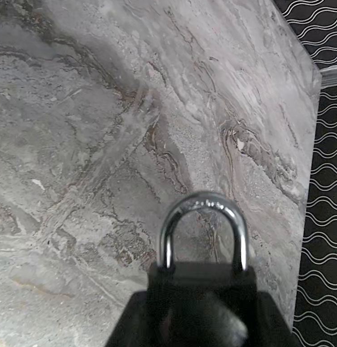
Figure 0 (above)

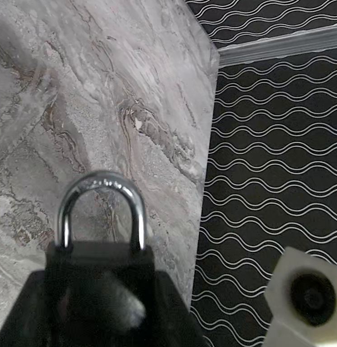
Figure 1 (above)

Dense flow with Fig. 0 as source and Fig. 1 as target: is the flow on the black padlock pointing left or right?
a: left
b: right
a: left
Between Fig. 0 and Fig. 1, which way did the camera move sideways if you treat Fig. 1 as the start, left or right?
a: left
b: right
a: left
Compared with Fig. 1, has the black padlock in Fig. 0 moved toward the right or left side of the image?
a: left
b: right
b: right
